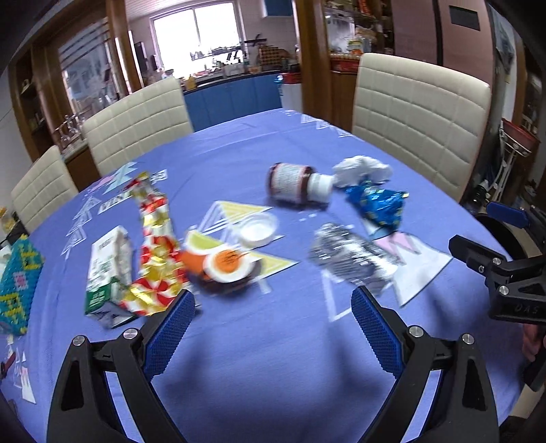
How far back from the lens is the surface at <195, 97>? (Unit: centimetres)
~231.4 centimetres.
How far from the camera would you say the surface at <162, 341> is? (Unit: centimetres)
~7.2 centimetres.
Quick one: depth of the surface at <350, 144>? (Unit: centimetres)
~34.6 centimetres.
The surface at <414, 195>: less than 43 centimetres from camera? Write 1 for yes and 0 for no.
1
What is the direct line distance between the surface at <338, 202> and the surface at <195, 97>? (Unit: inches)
~117.3 inches.
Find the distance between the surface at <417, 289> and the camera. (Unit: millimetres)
~149 millimetres.
